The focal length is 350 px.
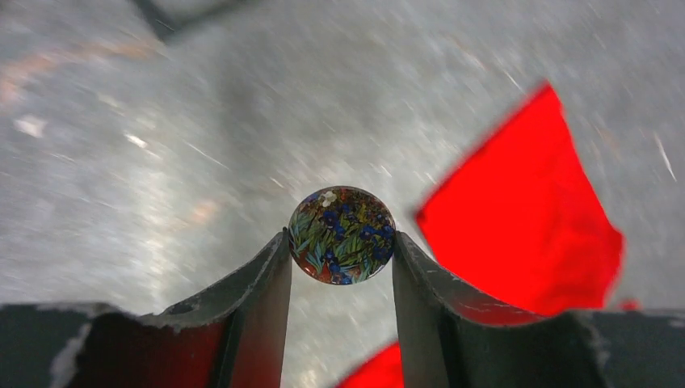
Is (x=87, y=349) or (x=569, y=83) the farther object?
(x=569, y=83)

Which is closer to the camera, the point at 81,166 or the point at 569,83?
the point at 81,166

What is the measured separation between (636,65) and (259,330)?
0.40 metres

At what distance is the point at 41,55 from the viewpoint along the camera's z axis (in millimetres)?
174

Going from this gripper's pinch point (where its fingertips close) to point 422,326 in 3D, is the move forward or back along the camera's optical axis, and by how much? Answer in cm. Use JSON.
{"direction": "back", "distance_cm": 6.0}

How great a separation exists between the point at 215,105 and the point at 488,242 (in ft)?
0.82

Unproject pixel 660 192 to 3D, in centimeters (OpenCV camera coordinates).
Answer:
(34.7, -0.3, 38.4)

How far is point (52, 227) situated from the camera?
0.20 m

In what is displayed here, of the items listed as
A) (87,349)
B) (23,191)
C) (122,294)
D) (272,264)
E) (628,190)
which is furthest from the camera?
(628,190)

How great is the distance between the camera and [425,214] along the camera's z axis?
0.921 ft

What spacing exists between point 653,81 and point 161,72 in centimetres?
41.7

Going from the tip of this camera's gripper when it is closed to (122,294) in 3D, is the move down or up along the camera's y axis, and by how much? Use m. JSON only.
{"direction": "down", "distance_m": 0.045}

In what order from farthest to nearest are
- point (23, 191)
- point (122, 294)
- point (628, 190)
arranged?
point (628, 190)
point (122, 294)
point (23, 191)

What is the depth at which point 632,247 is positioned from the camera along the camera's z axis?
0.40m

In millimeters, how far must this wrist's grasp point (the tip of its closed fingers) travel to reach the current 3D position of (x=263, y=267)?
52

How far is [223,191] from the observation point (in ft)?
0.73

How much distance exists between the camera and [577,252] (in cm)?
35.1

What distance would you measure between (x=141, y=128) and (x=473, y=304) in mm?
200

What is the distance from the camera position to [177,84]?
0.20m

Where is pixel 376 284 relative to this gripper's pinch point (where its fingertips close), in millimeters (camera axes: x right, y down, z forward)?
(26, 55, 139)

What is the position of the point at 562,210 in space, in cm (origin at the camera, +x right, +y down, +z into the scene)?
(20.5, 1.5, 33.1)

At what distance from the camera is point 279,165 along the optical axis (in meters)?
0.23

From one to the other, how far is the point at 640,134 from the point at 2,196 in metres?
0.51

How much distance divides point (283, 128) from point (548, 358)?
0.21 meters

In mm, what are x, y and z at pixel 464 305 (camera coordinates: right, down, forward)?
(25, 24, 75)

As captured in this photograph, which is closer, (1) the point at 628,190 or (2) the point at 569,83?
(2) the point at 569,83

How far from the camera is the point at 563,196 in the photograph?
0.33 metres
